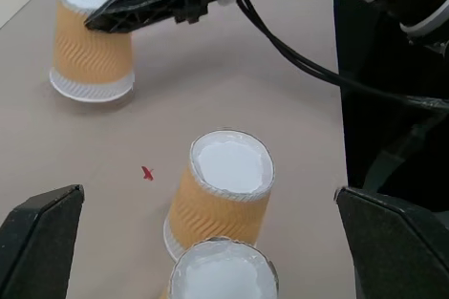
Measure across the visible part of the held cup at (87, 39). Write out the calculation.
True span ≈ 6.2 cm
Opposite edges: (54, 39), (131, 39)
Span in the image = 131 − 54 = 77 px
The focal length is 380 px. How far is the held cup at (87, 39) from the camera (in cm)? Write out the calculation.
Depth = focal length × true span / span in the image = 380 × 6.2 / 77 = 30.6 cm
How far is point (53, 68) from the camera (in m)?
0.335
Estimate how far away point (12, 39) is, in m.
0.411
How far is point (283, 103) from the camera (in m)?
0.387
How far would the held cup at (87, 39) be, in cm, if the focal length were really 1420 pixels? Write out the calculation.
Depth = focal length × true span / span in the image = 1420 × 6.2 / 77 = 114.3 cm
